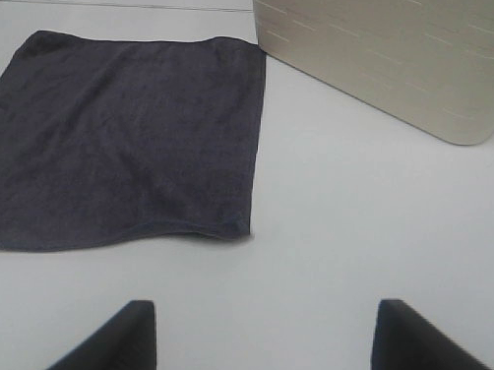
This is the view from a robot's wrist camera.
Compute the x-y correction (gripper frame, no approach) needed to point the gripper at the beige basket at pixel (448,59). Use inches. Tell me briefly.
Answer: Jog 6.9 inches right and 1.5 inches up.
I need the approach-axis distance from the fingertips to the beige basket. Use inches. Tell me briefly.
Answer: 14.3 inches from the fingertips.
